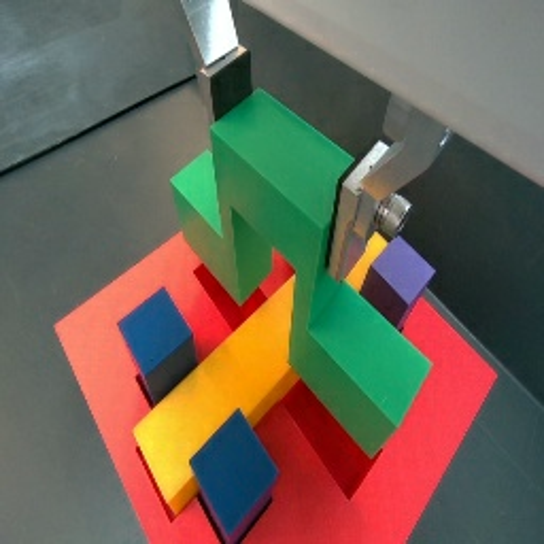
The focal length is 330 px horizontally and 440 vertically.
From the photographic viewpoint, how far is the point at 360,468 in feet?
0.81

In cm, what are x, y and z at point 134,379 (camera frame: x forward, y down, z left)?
(22.1, 5.4, 8.8)

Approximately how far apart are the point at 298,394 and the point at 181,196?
0.490 feet

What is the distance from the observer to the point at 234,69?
0.446 ft

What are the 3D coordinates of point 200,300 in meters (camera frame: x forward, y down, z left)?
(0.251, 0.016, 0.049)

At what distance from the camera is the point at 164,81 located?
44.8 centimetres

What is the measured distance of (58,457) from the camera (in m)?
0.25

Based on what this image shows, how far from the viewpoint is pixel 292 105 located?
0.41 metres

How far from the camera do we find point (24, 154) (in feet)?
1.23

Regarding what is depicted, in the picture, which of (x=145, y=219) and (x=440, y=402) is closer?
(x=440, y=402)

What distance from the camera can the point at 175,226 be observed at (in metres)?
0.35

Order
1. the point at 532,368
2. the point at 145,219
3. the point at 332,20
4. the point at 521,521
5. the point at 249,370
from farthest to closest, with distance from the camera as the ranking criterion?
the point at 145,219
the point at 532,368
the point at 521,521
the point at 249,370
the point at 332,20

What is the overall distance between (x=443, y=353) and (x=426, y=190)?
0.13 metres

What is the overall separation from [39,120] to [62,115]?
0.02 m

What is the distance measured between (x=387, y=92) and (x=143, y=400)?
11.45 inches

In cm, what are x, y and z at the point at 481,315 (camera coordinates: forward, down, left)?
(30.5, 3.1, -20.0)

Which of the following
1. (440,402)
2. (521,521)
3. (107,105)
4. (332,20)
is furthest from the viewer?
(107,105)

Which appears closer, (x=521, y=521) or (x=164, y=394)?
(x=164, y=394)

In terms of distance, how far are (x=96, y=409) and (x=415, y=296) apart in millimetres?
207

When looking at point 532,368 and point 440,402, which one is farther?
point 532,368

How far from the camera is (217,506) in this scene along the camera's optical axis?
0.14 metres

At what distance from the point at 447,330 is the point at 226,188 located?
0.20m

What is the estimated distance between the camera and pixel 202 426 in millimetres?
184
